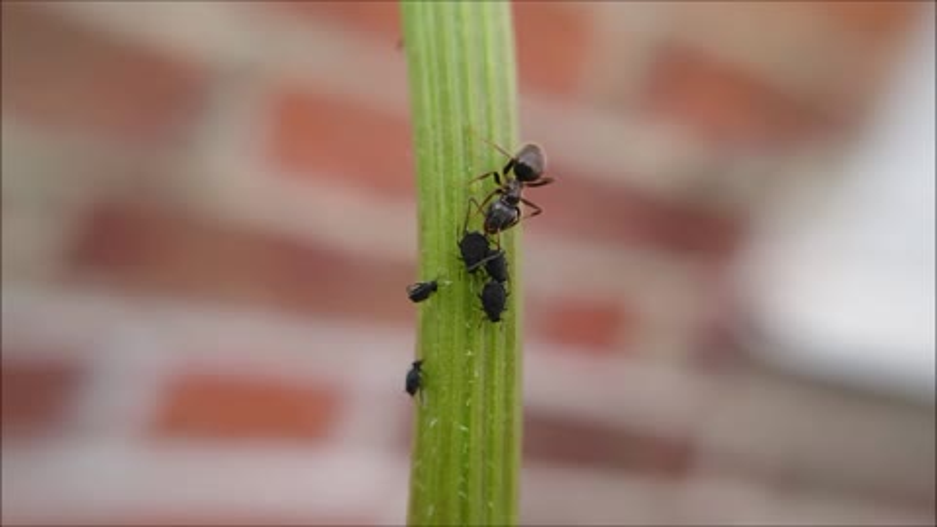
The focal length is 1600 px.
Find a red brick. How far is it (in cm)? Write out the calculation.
Location: (231, 266)
Edge pixels: (79, 239), (410, 305)
Size in pixels = √((410 - 79)² + (305 - 239)²) = 338 px
True size ≈ 21.0 cm
Distance = focal length · true size / size in pixels = 1600 · 21.0 / 338 = 99.4 cm
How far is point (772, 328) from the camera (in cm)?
119.3
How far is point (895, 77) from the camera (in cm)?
124.1
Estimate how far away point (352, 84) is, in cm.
100.2
